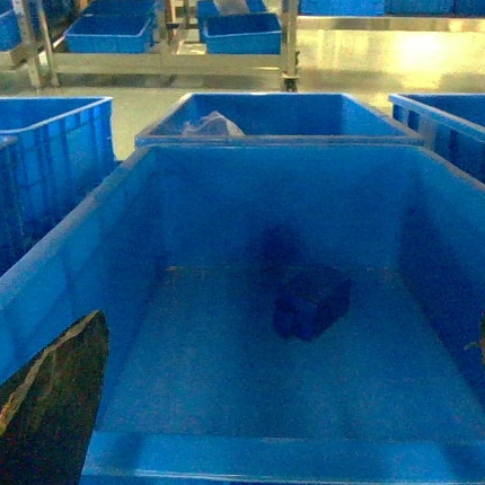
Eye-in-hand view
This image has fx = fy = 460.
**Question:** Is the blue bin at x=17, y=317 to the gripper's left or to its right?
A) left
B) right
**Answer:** A) left

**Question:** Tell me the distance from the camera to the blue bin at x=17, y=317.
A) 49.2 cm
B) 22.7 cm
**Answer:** B) 22.7 cm

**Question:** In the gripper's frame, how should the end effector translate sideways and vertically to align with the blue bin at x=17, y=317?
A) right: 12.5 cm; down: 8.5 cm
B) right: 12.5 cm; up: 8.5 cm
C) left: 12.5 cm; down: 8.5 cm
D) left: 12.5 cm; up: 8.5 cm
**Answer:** C) left: 12.5 cm; down: 8.5 cm

